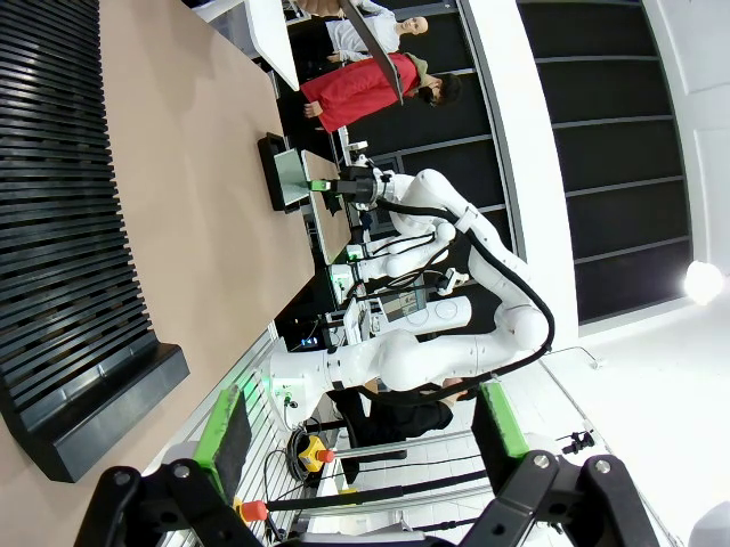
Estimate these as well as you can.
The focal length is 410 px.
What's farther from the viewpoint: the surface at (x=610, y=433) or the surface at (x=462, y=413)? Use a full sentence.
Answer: In terms of distance to the camera, between the surface at (x=610, y=433) and the surface at (x=462, y=413) the larger belongs to the surface at (x=462, y=413).
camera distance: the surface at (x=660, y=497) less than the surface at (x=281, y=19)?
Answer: No
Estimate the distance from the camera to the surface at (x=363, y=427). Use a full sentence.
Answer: From where the picture was taken, the surface at (x=363, y=427) is about 2.50 meters away.
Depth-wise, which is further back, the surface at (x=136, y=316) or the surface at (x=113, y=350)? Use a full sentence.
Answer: For the surface at (x=136, y=316) versus the surface at (x=113, y=350), the deeper object is the surface at (x=136, y=316).
